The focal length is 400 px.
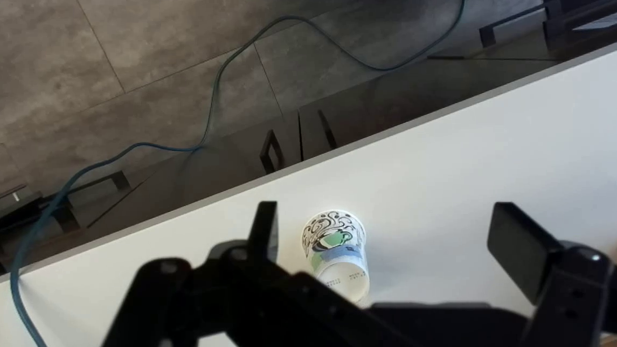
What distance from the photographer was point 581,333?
7.8 centimetres

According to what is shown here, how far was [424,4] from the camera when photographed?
1253 mm

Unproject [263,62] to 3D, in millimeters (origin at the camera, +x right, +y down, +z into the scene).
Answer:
(-146, -363, 1294)

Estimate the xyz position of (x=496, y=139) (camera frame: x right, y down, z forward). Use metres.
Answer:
(0.240, -0.043, 0.505)

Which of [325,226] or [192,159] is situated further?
[192,159]

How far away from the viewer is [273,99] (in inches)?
52.28

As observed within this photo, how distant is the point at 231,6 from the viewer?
124.6cm

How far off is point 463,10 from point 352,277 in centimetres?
112.8

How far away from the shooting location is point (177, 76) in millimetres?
1302

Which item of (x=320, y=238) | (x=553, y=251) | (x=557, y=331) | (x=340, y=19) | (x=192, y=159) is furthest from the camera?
(x=340, y=19)

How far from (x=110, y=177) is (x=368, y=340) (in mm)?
1441

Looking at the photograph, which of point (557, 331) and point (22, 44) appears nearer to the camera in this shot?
point (557, 331)

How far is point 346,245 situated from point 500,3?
1.162 meters

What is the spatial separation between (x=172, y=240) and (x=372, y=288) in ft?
0.935

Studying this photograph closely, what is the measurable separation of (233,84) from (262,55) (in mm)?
136

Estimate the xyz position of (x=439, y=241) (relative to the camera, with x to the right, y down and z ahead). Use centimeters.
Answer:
(18.0, 9.3, 54.3)

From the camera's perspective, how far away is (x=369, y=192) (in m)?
0.522

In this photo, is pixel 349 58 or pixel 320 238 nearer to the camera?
pixel 320 238

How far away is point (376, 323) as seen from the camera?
80 mm

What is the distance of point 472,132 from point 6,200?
1.451 meters

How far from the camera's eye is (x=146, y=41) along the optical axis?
127.2 centimetres

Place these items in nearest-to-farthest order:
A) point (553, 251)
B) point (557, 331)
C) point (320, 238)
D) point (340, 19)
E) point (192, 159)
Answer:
point (557, 331), point (553, 251), point (320, 238), point (192, 159), point (340, 19)

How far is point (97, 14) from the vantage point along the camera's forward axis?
125.1 centimetres
